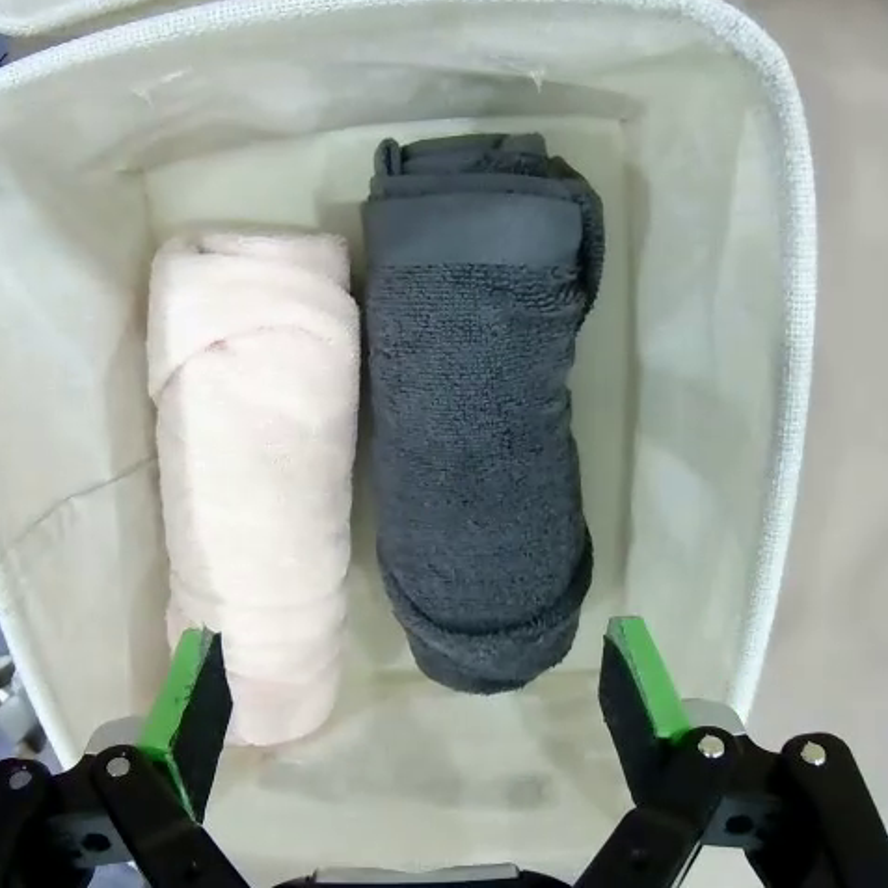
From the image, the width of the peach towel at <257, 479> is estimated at 0.073 m.
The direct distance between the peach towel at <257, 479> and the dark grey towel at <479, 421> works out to 0.080 m.
